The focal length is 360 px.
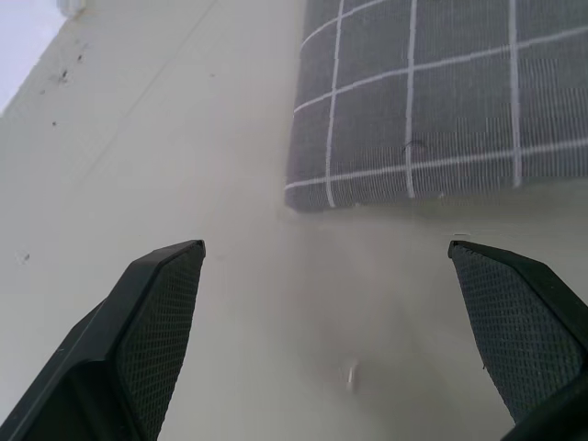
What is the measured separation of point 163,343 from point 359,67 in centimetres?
12.2

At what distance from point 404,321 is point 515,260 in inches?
1.72

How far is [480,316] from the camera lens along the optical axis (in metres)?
0.09

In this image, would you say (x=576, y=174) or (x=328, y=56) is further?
(x=328, y=56)

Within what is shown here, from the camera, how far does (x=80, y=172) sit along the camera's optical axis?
0.32 m

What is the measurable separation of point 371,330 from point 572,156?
0.07 meters

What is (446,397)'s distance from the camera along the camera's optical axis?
0.298 ft

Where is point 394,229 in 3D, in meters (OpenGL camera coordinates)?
(0.036, -0.002, -0.129)

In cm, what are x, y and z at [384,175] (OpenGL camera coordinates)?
(3.1, 1.6, -12.2)

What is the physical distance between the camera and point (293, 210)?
0.522ft

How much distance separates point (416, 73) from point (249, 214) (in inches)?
3.69

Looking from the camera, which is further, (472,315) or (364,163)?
(364,163)

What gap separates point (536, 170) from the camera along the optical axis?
96mm

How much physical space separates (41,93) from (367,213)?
54.2 cm

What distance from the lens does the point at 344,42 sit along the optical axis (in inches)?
5.96

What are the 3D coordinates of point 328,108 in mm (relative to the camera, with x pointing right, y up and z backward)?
(14, 46, -146)

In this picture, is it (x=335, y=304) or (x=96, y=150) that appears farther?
(x=96, y=150)

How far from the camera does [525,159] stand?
0.10 meters

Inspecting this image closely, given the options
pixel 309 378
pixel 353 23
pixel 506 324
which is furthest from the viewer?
pixel 353 23

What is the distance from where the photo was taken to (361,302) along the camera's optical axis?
12.6 cm

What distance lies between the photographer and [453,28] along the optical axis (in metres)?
0.12

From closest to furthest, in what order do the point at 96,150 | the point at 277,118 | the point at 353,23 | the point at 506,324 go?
1. the point at 506,324
2. the point at 353,23
3. the point at 277,118
4. the point at 96,150
